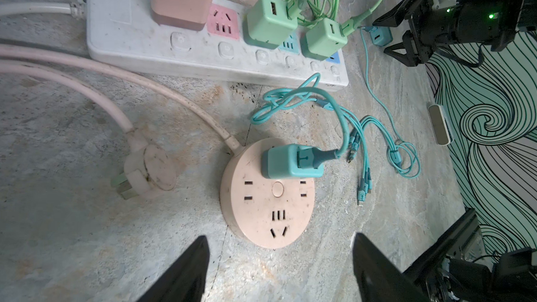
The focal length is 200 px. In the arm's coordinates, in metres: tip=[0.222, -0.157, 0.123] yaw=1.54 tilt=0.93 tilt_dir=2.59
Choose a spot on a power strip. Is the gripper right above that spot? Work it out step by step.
Power strip: at (123, 37)
Spot straight below the gripper: (209, 220)
Offset right in the image ≈ -0.087 m
Offset up in the image ≈ 0.128 m
Image right, in the arm's axes = (cos(yaw), sin(yaw)) = (cos(1.54), sin(1.54)) = (0.031, 1.000)
Image up, in the arm's axes = (-sin(yaw), cos(yaw)) = (-1.000, 0.031)
Move = offset right * image right + offset up * image up = -0.087 * (0.031, 1.000) + 0.128 * (-1.000, 0.031) = (-0.131, -0.083) m
Goal = tip + move = (0.222, -0.157) + (-0.131, -0.083) = (0.091, -0.240) m
Length of the move = sqrt((-0.131)^2 + (-0.083)^2) = 0.155 m
Lined up (within 0.02 m)? 0.155 >= 0.02, so no
